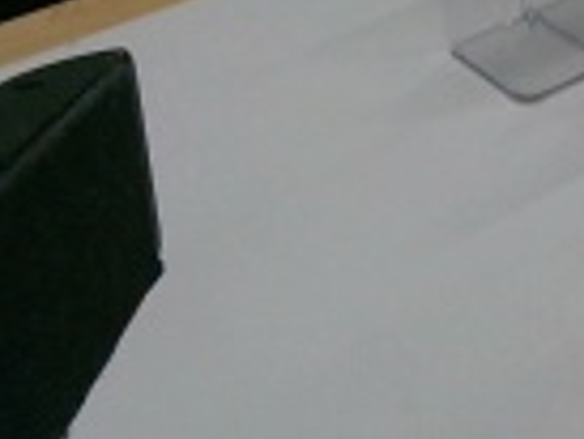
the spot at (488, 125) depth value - 340 mm
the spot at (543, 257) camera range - 278 mm
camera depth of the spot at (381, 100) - 371 mm
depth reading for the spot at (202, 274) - 313 mm
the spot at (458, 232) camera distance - 298 mm
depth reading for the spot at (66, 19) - 539 mm
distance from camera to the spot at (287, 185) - 341 mm
